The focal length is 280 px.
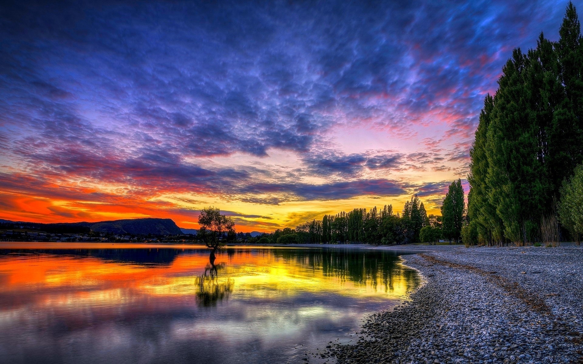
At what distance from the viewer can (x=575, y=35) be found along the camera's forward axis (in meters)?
38.4

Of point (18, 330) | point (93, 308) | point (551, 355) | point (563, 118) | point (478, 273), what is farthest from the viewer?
point (563, 118)

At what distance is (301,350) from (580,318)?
34.9ft

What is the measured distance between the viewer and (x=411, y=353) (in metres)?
9.31

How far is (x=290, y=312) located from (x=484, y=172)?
52670 mm

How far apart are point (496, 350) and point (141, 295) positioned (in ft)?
70.1

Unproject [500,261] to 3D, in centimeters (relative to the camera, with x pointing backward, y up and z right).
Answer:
(-3198, -914, 2405)

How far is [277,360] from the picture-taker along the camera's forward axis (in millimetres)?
9719

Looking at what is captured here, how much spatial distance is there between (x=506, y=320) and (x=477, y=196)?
166ft

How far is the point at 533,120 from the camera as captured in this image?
40188 mm

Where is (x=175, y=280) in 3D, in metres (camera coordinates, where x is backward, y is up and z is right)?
(-28.53, -10.11, -11.95)

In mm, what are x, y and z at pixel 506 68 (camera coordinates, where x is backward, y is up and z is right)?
(-48062, 19714, 37249)

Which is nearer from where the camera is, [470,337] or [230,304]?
[470,337]

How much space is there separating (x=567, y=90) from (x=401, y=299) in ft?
136

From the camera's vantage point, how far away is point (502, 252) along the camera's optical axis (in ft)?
126

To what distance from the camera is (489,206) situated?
48.9 metres

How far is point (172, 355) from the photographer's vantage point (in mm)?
10312

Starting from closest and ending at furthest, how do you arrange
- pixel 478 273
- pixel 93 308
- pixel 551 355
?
pixel 551 355, pixel 93 308, pixel 478 273

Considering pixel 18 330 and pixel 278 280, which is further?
pixel 278 280

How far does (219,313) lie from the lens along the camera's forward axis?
15.9 m

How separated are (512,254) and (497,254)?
3.21 meters

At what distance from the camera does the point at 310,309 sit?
16812 millimetres

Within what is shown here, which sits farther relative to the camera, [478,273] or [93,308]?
[478,273]
